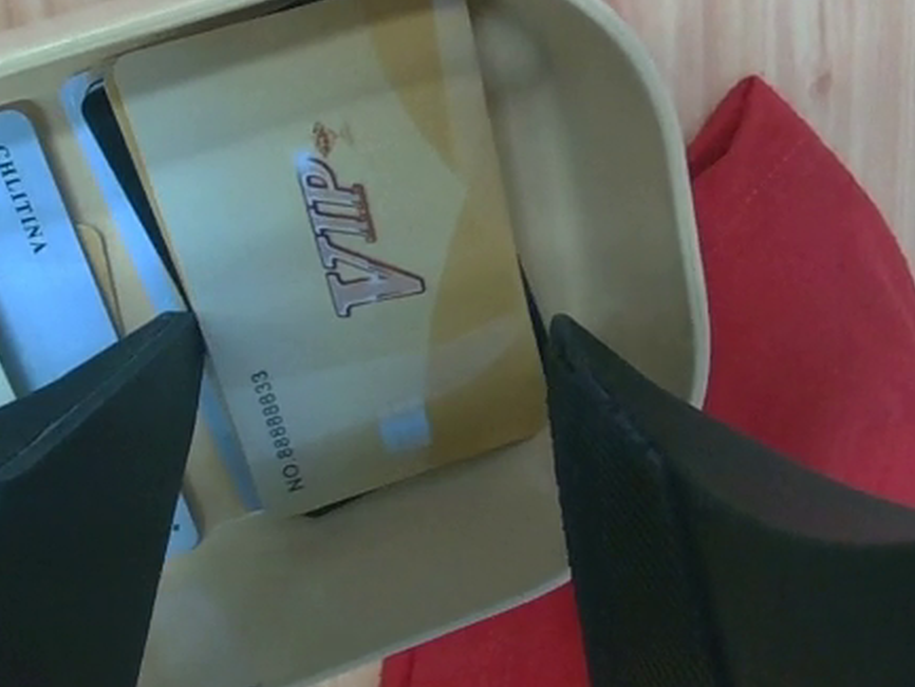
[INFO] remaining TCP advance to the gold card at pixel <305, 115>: 17 mm
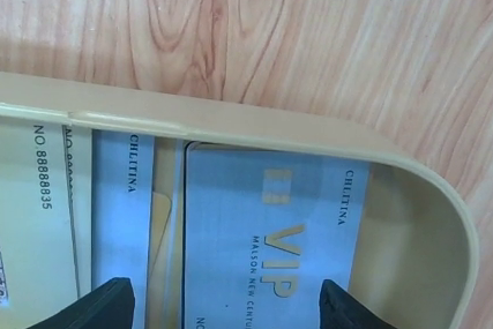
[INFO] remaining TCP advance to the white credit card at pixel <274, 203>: 22 mm
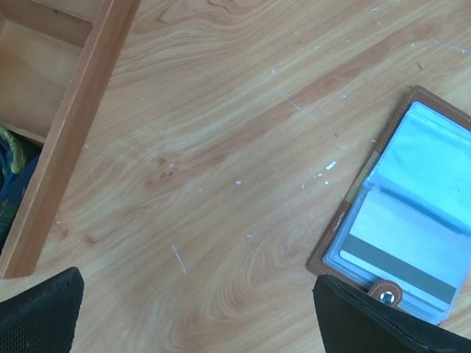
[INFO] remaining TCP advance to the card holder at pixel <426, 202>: 118 mm
